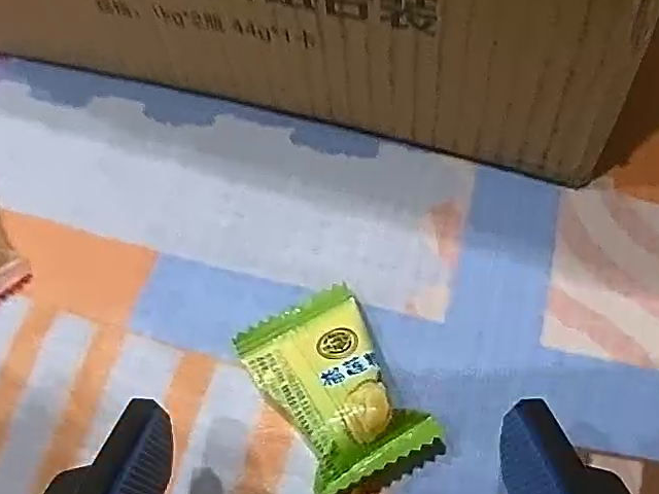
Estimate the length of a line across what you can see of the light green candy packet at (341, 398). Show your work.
Actual size ≈ 4.3 cm
Edge pixels: (291, 308), (385, 475)
Size in the image = √((385 − 291)² + (475 − 308)²) = 192 px
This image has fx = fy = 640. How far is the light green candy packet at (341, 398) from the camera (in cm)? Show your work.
Distance = focal length × actual size ÷ size in the image = 640 × 4.3 ÷ 192 = 14.3 cm
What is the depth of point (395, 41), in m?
0.148
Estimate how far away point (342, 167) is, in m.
0.184
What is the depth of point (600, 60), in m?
0.129
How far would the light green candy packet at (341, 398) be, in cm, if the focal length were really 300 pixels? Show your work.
Distance = focal length × actual size ÷ size in the image = 300 × 4.3 ÷ 192 = 6.7 cm
